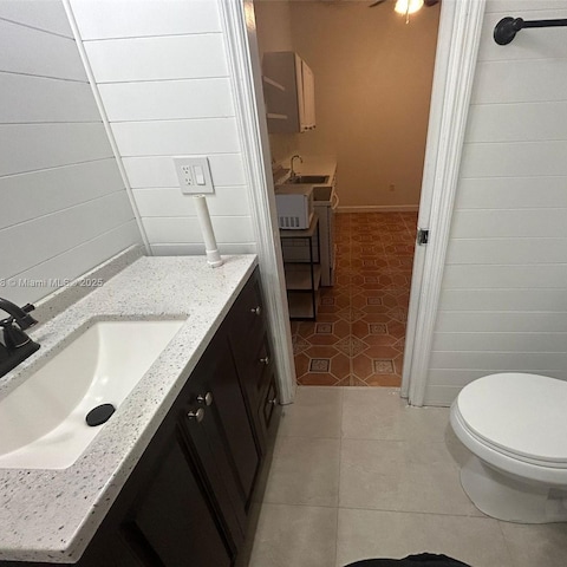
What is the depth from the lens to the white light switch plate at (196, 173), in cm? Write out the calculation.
Edges: (174, 158), (214, 193)
Physical size parallel to the image plane ≈ 19.3 cm
Apparent size = sqrt((214 - 174)^2 + (193 - 158)^2) = 53 px
Focal length ≈ 320 px
Depth = focal length * physical size / apparent size = 320 * 19.3 / 53 = 116.5 cm
